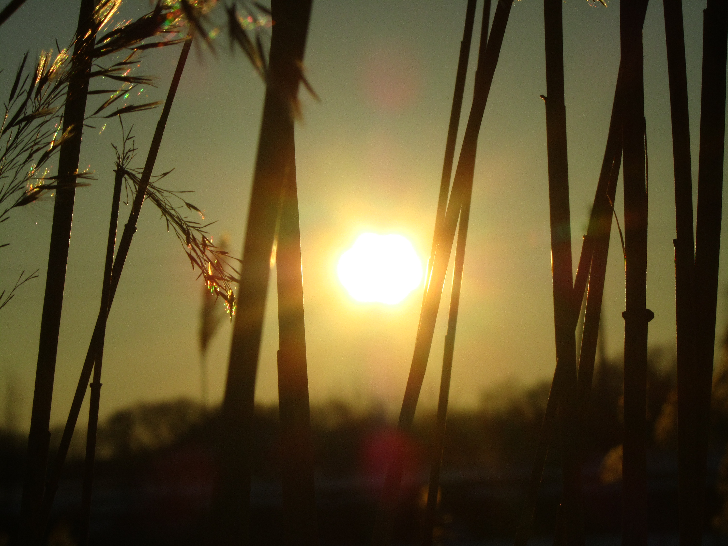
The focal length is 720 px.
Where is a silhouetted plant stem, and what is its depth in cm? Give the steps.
Pixel: (595, 286)
Edges: (522, 544), (646, 6)
Size in the image = sqrt((646 - 522)^2 + (544 - 6)^2) = 552 px
Actual size: about 17.0 cm
Depth = focal length * actual size / size in the image = 720 * 17.0 / 552 = 22.2 cm
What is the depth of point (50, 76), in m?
0.218
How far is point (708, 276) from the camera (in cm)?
22.0
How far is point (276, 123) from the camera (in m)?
0.148
